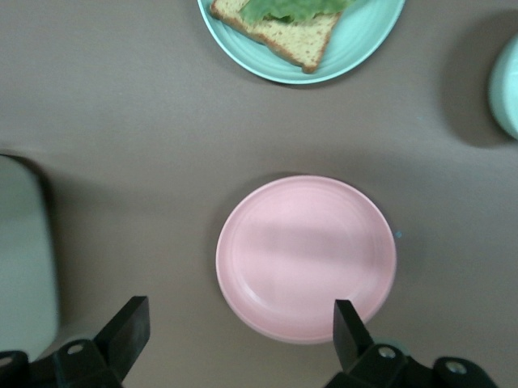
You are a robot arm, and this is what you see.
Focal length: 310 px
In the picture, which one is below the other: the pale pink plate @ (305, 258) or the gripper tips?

The gripper tips appear below the pale pink plate @ (305, 258) in the picture.

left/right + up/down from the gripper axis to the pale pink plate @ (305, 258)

Go 6.2 cm right and 2.8 cm down.

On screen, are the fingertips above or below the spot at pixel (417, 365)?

The fingertips appear above the spot at pixel (417, 365) in the 2D image.

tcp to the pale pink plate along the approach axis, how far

Close to 20.6 cm.

